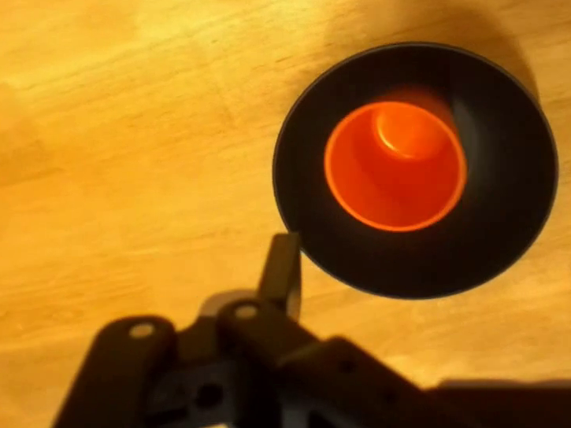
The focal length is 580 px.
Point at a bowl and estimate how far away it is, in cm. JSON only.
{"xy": [503, 223], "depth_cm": 38.6}
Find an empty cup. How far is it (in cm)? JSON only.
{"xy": [395, 179], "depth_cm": 38.9}
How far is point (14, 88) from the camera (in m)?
0.42
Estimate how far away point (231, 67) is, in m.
0.39
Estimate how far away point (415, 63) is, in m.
0.35
